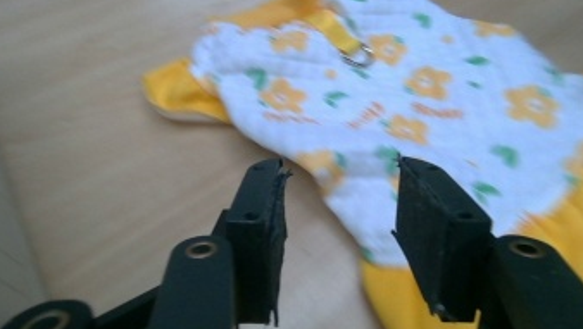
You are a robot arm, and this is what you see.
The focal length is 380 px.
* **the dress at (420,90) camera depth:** 23.5 centimeters
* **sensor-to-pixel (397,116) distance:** 22.1 centimeters
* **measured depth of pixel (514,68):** 24.0 centimeters
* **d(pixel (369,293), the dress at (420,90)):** 13.3 centimeters
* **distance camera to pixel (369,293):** 16.8 centimeters
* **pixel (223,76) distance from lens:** 23.8 centimeters
